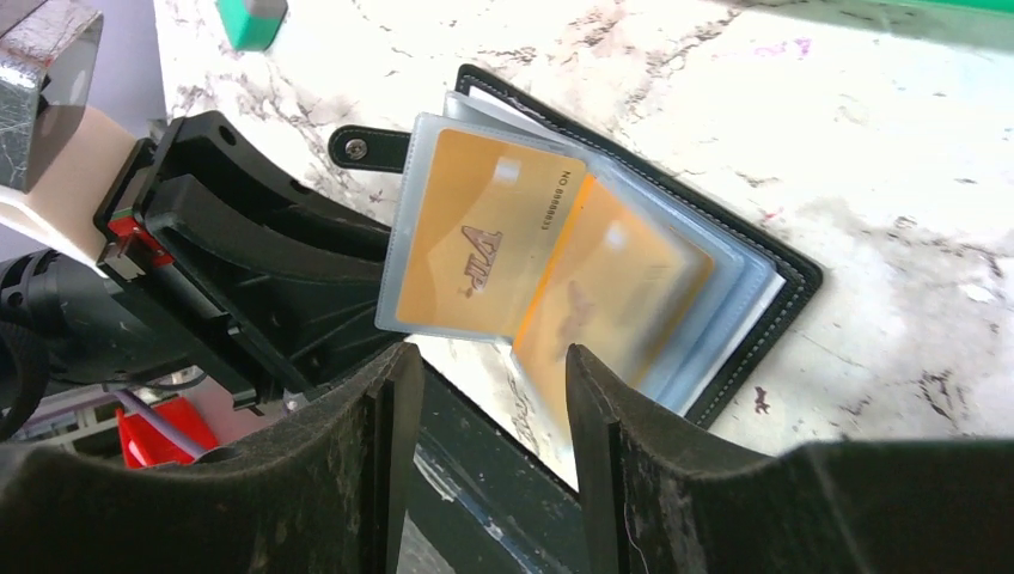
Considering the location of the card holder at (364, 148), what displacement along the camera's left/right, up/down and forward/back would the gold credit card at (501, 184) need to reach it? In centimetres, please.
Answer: Left 5.9 cm, up 2.3 cm, forward 3.9 cm
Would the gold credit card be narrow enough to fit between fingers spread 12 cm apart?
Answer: Yes
